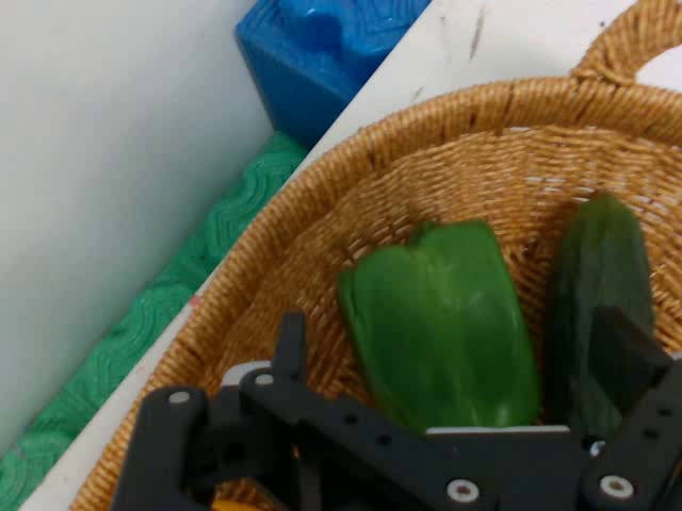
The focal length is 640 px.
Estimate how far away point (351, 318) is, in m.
0.233
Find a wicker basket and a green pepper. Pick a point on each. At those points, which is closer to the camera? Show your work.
Wicker basket: pixel (507, 153), depth ≈ 24.9 cm
Green pepper: pixel (429, 306), depth ≈ 22.3 cm
Compare the depths: 22.3 < 24.9
Answer: green pepper
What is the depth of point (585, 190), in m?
0.259
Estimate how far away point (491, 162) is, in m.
0.250
